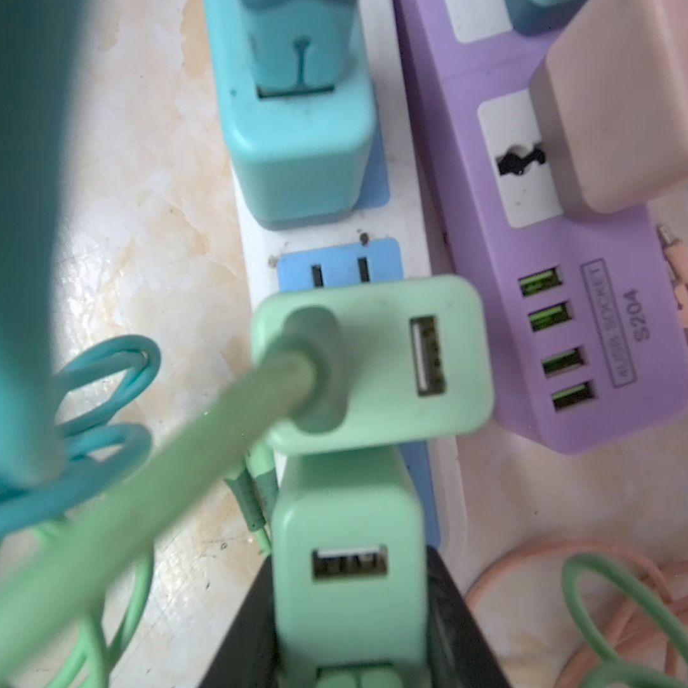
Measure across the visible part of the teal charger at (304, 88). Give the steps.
Actual size ≈ 2.6 cm
Endpoints: (218, 101), (370, 79)
Size in pixels = √((370 − 218)² + (101 − 79)²) = 154 px
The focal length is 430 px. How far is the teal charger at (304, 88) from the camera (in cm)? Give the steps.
Distance from the camera = focal length × actual size / size in pixels = 430 × 2.6 / 154 = 7.3 cm
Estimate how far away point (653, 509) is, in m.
0.154
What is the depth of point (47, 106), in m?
0.139
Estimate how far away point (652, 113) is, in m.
0.079
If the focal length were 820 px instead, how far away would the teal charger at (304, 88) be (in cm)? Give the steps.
Distance from the camera = focal length × actual size / size in pixels = 820 × 2.6 / 154 = 13.8 cm
